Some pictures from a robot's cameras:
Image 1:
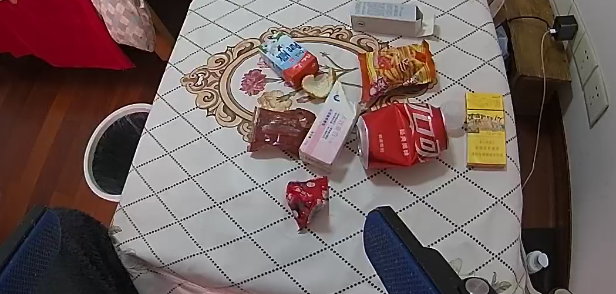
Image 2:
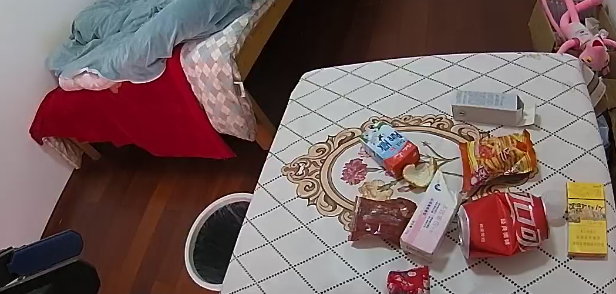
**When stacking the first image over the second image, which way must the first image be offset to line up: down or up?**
down

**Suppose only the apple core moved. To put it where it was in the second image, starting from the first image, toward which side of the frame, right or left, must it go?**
right

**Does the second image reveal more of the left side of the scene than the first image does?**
yes

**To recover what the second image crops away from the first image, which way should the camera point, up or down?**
down

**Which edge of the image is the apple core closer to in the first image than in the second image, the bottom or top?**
top

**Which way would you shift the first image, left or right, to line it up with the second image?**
right

